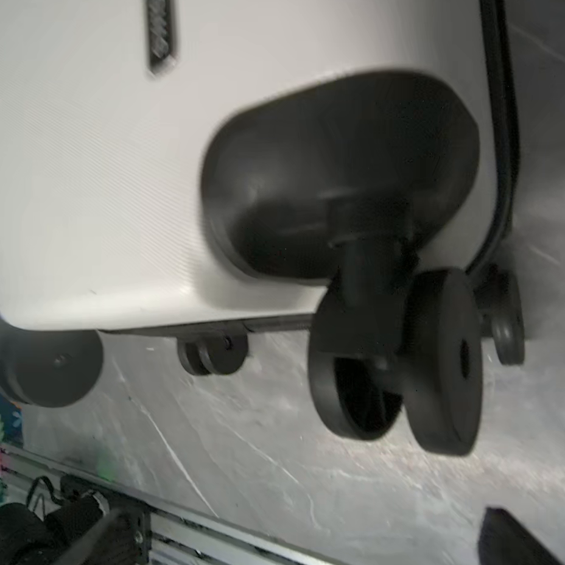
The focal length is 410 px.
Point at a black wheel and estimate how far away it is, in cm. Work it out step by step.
Pixel: (441, 363)
Endpoints: (436, 271), (442, 453)
Size in pixels = √((442 - 436)² + (453 - 271)²) = 182 px
Real size ≈ 5.3 cm
Distance from the camera = focal length × real size / size in pixels = 410 × 5.3 / 182 = 11.9 cm
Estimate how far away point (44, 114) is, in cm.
18.3
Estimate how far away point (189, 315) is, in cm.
15.7
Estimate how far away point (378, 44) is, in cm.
10.6
